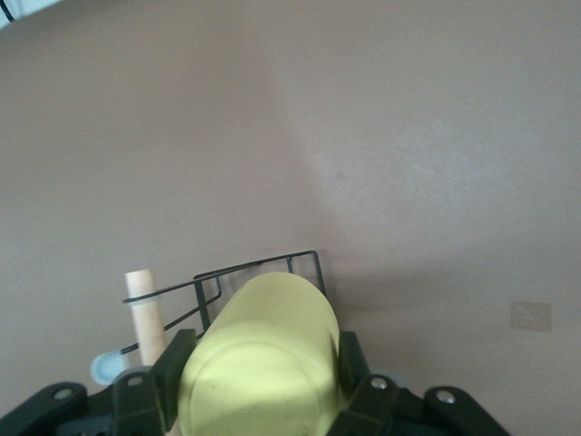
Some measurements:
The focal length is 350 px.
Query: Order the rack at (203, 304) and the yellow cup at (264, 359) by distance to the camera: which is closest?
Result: The yellow cup is closest.
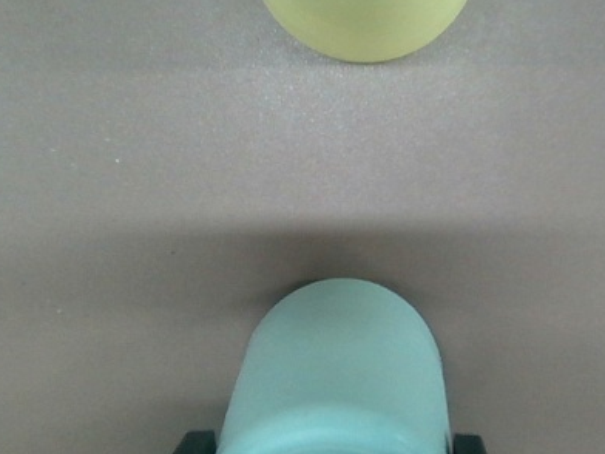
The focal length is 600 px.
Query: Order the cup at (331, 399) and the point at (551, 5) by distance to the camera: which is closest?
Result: The cup at (331, 399) is closest.
